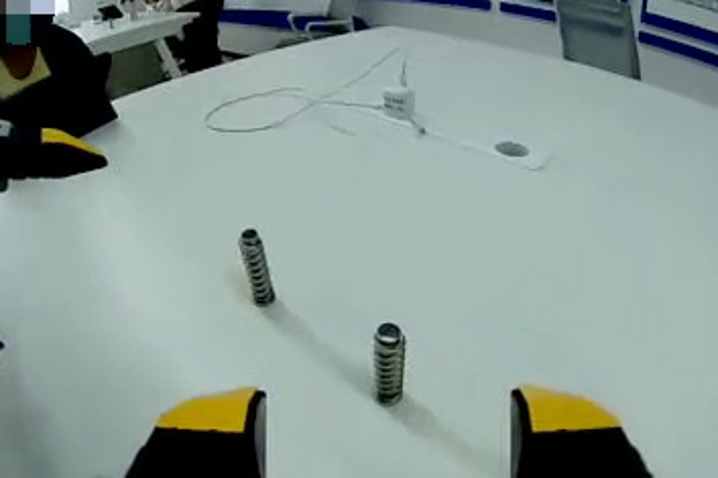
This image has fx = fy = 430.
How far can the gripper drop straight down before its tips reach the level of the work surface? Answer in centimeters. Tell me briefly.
The drop is 9.8cm.
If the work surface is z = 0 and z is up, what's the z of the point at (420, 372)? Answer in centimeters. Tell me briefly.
It's 0.0cm up.
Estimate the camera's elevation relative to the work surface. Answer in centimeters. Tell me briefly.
It's 21.5cm up.
